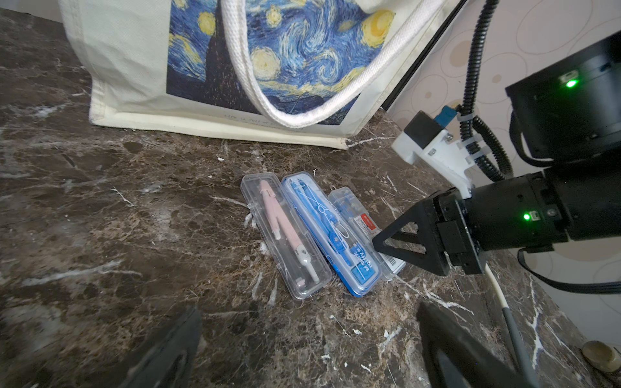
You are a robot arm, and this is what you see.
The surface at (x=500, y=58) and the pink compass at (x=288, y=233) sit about 64.7 centimetres from each other.
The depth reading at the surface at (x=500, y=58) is 51.1 centimetres.
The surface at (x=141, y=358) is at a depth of 6.5 centimetres.
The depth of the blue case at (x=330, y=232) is 25.3 centimetres.
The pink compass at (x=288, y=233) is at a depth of 23.0 centimetres.
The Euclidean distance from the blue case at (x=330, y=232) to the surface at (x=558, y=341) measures 41.9 centimetres.
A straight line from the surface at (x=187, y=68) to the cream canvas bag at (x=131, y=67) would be 4.5 centimetres long.
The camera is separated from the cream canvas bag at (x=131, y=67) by 18.8 centimetres.
